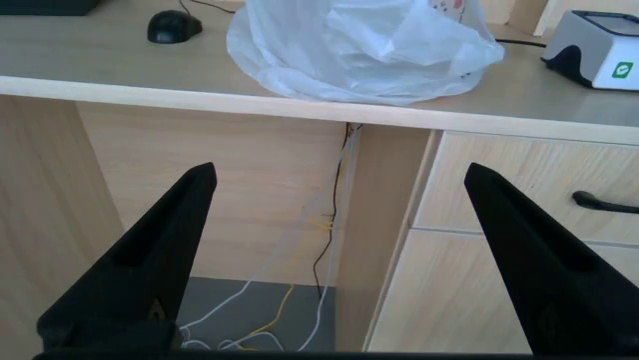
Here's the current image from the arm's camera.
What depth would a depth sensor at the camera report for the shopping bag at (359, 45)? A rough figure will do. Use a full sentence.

The camera is separated from the shopping bag at (359, 45) by 233 mm.

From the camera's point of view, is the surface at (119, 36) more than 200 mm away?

yes

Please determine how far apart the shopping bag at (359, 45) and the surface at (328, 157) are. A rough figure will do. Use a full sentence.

The actual distance between the shopping bag at (359, 45) and the surface at (328, 157) is close to 593 mm.

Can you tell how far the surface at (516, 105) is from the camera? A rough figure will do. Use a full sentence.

In this image, the depth of the surface at (516, 105) is roughly 316 mm.

